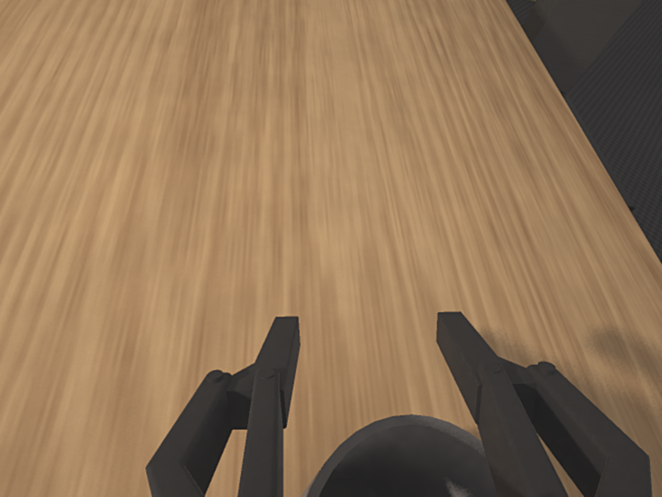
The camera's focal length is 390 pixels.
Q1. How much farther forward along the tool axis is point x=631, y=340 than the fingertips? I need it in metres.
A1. 0.12 m

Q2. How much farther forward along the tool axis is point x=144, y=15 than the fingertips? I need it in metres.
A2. 0.28 m

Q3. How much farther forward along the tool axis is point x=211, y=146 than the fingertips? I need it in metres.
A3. 0.17 m

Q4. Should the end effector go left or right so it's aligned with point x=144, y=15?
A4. left

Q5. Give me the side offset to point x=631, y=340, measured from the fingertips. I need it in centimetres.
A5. 20 cm right

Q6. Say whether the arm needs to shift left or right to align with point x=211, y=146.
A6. left

